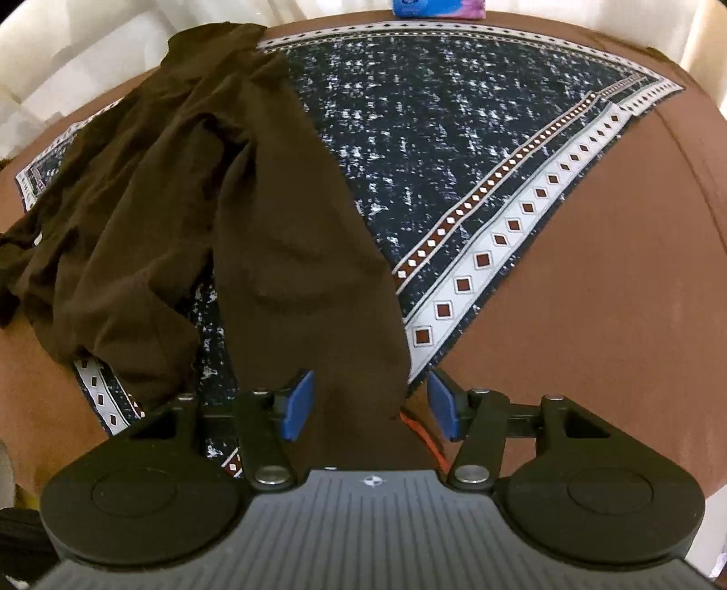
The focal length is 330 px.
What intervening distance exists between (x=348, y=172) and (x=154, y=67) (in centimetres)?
52.7

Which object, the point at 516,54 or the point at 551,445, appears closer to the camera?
the point at 551,445

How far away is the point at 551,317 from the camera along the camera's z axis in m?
0.177

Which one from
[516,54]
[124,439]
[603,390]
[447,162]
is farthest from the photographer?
[516,54]

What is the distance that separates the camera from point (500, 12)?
0.343 metres

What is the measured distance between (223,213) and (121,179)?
16.9cm

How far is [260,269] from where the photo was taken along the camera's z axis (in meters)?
0.195

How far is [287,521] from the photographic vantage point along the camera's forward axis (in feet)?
0.137

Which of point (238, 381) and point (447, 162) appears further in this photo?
point (447, 162)

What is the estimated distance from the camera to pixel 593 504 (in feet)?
0.123

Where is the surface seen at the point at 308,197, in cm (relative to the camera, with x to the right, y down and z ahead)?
(-3.6, -5.9, 21.1)

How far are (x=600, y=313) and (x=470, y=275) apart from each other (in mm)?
91

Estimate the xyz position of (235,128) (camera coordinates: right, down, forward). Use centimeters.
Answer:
(-10.3, -12.7, 23.4)

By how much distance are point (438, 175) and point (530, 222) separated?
0.231 ft

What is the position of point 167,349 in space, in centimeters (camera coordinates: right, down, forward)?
(-11.1, 3.5, 16.6)

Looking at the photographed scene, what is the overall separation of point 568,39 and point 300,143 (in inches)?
16.59

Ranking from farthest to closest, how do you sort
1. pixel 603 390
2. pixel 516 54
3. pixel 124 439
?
pixel 516 54, pixel 603 390, pixel 124 439

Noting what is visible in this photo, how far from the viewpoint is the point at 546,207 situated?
201 mm

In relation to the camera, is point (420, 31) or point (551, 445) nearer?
point (551, 445)

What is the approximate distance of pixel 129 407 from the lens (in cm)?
18.2

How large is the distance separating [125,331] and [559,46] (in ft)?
1.771

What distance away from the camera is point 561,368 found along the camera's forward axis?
0.543 ft

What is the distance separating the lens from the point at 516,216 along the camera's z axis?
0.200 m
